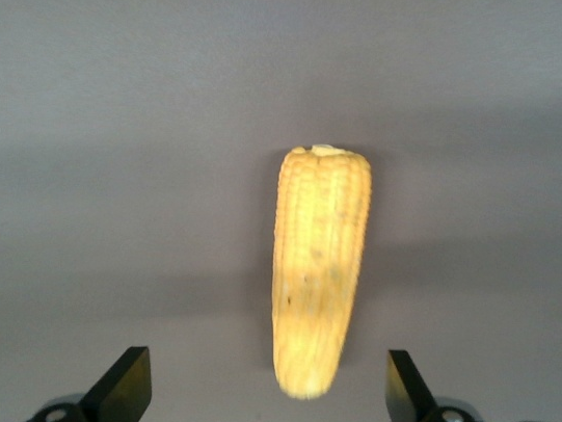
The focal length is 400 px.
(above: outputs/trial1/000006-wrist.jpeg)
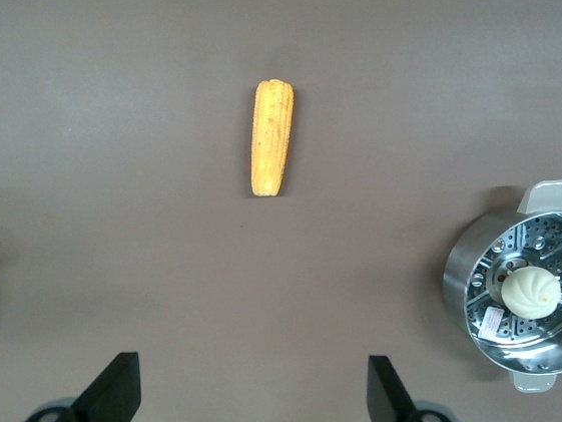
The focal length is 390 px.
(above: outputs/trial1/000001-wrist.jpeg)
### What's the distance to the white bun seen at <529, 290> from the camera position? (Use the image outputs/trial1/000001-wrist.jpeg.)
55.3 centimetres

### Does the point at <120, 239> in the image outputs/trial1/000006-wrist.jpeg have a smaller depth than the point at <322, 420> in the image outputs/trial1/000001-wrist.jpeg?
Yep

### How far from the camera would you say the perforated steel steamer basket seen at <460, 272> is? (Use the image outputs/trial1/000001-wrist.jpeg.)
54.3 centimetres

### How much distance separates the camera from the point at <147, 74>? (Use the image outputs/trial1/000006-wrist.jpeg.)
23.9 centimetres

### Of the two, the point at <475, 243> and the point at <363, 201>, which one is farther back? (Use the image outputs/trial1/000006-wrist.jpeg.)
The point at <475, 243>

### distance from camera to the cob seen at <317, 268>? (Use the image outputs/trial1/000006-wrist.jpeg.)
21.4 centimetres

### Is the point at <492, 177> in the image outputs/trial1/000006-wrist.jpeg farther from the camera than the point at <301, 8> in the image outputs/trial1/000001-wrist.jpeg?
Nope

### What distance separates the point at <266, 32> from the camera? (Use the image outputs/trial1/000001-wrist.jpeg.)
53.7 centimetres

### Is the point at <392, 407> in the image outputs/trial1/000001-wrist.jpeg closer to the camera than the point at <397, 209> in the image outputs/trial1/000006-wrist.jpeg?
Yep

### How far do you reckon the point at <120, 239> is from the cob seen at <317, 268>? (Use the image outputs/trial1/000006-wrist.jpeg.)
13.8 centimetres

